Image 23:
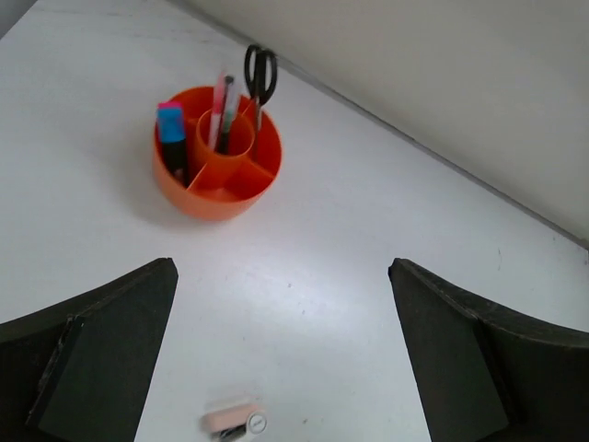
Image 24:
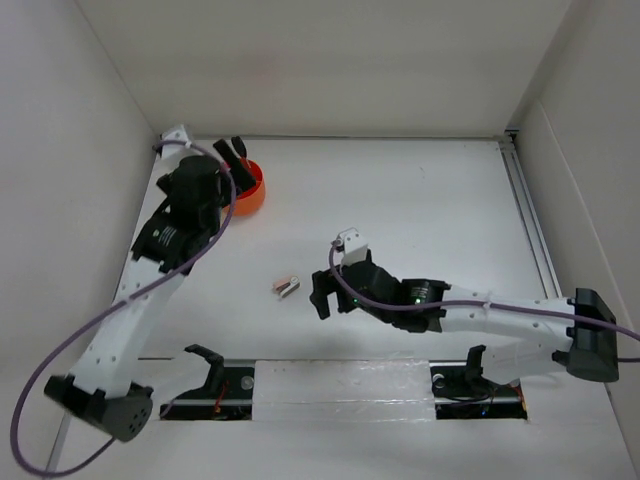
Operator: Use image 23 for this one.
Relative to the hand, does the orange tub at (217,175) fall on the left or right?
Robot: left
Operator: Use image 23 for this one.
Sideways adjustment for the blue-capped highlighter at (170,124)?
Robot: left: 12.6 centimeters
